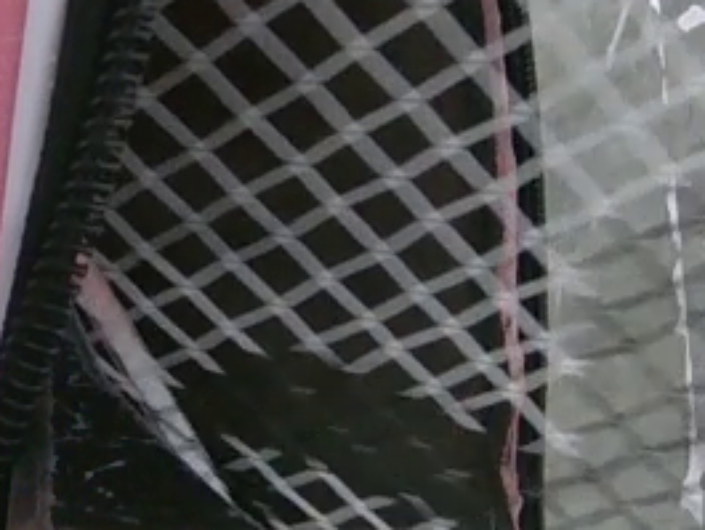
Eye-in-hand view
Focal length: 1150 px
[request] From this vantage point, how far off is point (254, 243)? I need it in inches.
[reply] 11.5
[request] Point (405, 360) is how far from the camera? I need it in inches.
[reply] 12.6
[request] How far apart are point (254, 243) and point (357, 320) in real space, point to point? I need it in inches.
[reply] 1.5
[request] Estimate how far point (320, 171) lies from point (384, 249) in the physical scene. I need it in inches.
[reply] 1.1
[request] what depth is point (333, 190) at
I need it in inches.
[reply] 11.5
[request] Is point (320, 171) more than 5 inches from where the picture was taken? Answer yes or no.
[reply] yes
